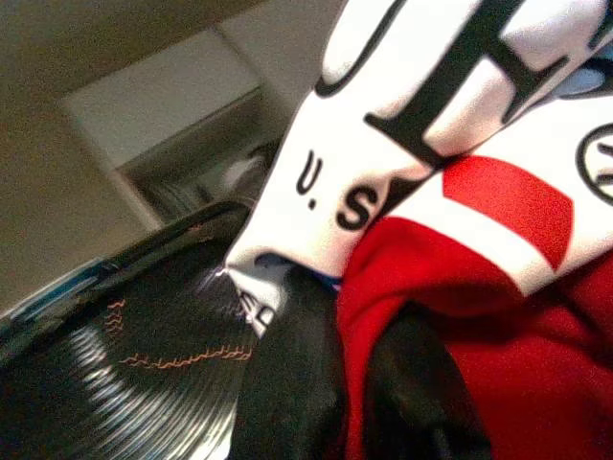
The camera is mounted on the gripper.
Prompt: How far from the spot at pixel [489, 291] is the spot at pixel [244, 253]?
A. 5.2cm B. 7.8cm
Response: A

Prompt: How far from the spot at pixel [373, 38] is the spot at pixel [389, 228]?
A. 3.1cm B. 5.7cm
Response: A

Prompt: How far from the spot at pixel [282, 157] is the spot at pixel [370, 56]?
A. 10.0cm B. 4.1cm C. 2.6cm D. 6.4cm
Response: C

